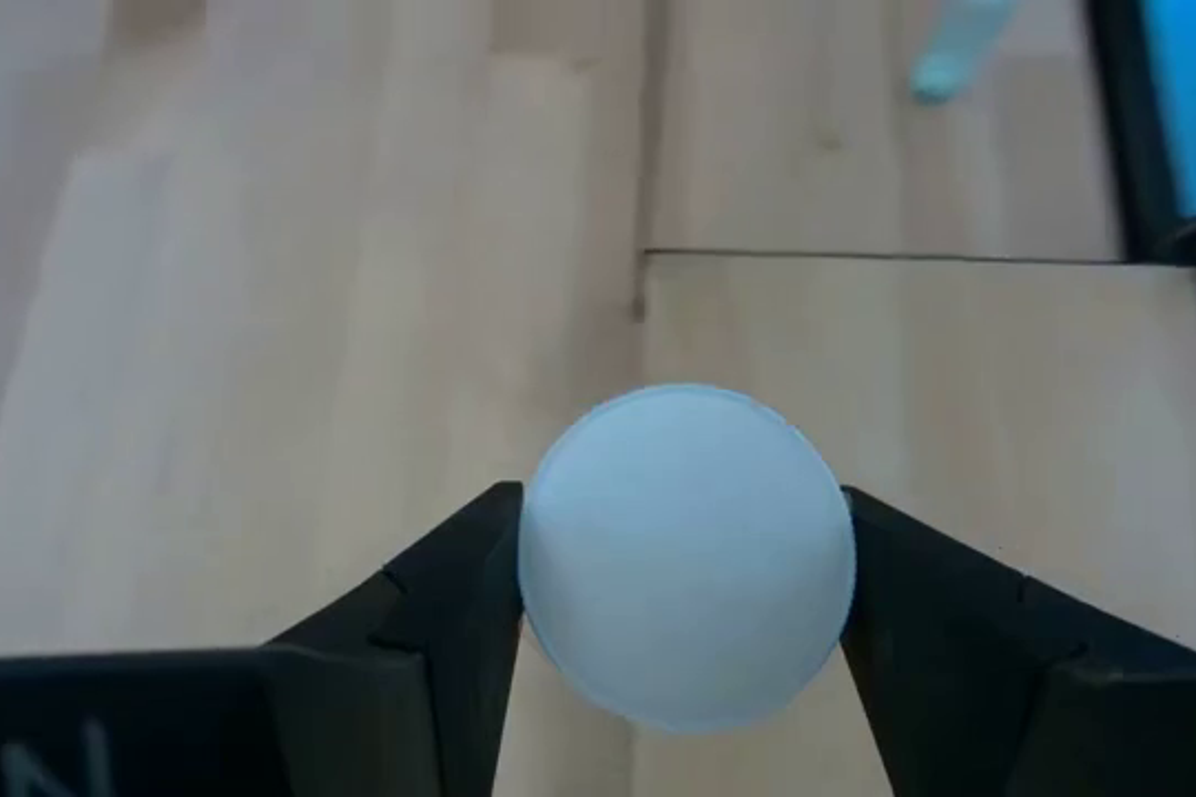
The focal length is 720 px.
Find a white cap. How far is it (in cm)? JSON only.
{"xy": [685, 516], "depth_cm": 9.4}
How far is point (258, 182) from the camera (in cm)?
32.3
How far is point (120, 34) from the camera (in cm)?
34.7
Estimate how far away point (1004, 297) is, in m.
0.253
